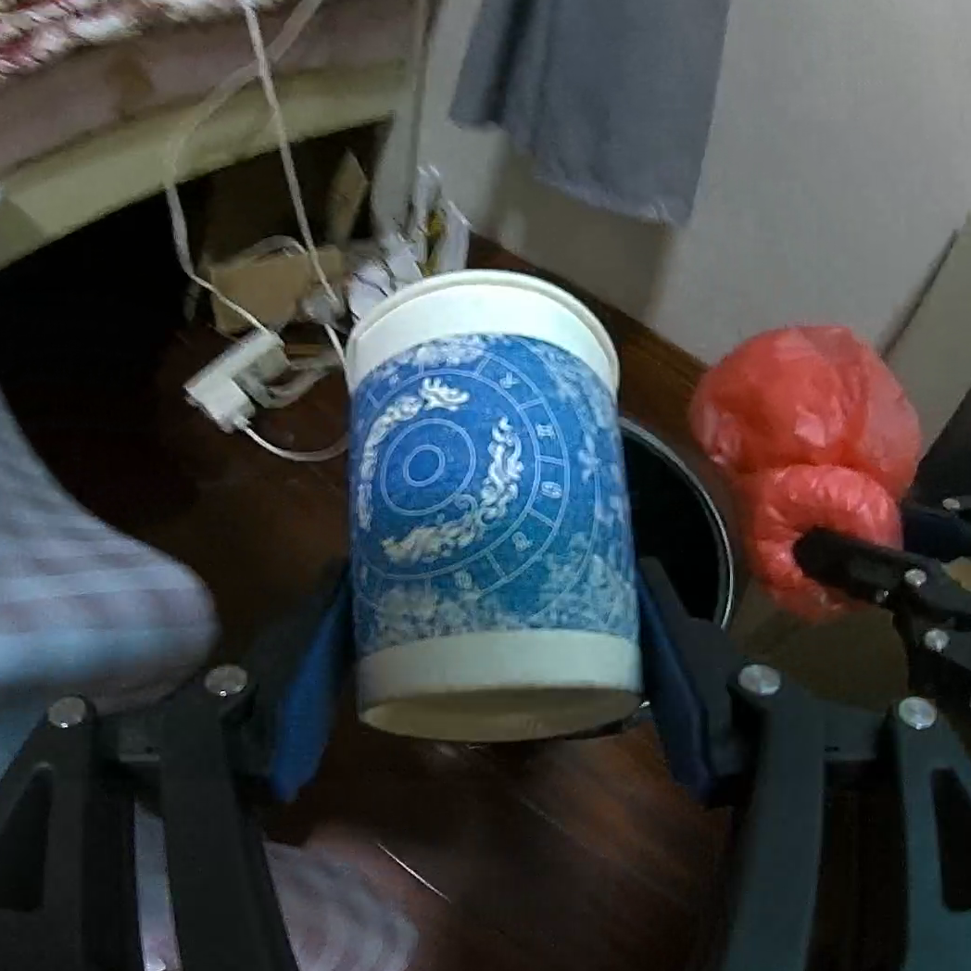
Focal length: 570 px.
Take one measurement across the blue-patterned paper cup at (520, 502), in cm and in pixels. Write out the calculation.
Physical size ≈ 5.4 cm
Edge pixels: (348, 514), (628, 495)
Size in pixels = sqrt((628 - 348)^2 + (514 - 495)^2) = 281 px
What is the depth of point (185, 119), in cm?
51.0
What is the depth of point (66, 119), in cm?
38.9
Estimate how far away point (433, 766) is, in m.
0.441
